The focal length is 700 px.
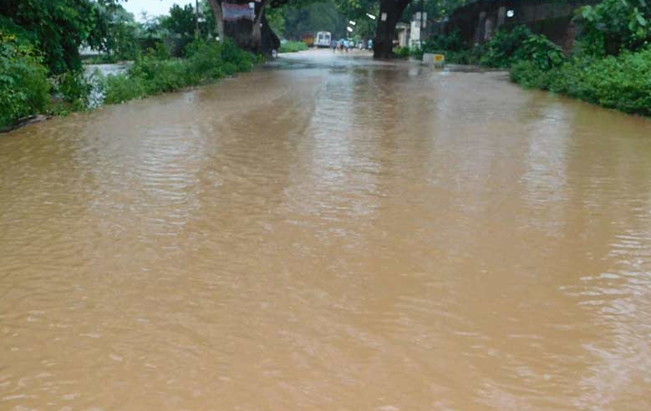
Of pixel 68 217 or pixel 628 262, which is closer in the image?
pixel 628 262

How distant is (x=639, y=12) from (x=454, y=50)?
77.9 ft

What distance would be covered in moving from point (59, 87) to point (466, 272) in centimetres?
966

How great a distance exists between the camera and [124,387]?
2735 mm

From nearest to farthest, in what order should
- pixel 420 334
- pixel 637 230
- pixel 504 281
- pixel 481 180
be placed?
pixel 420 334 < pixel 504 281 < pixel 637 230 < pixel 481 180

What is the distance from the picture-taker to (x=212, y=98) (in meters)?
14.1

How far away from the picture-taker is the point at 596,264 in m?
4.18

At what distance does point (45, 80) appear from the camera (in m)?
10.4

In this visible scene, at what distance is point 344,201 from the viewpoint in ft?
18.4

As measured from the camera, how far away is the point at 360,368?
9.51 feet

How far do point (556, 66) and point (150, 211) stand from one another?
17100mm

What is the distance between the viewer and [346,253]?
4354mm

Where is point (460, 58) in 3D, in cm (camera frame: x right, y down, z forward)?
(668, -727, 3426)

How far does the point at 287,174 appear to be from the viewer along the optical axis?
660 centimetres

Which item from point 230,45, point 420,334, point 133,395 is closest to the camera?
point 133,395

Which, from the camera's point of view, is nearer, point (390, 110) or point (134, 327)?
point (134, 327)

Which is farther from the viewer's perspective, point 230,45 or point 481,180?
point 230,45

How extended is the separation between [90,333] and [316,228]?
2002 millimetres

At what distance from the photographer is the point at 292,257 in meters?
4.25

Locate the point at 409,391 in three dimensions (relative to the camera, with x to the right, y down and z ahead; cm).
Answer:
(33, 73, 272)

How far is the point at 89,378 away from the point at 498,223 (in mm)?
3171

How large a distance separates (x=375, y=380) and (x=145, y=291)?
146cm

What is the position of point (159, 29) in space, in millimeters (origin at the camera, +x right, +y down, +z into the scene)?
(-10003, -10593, 42526)
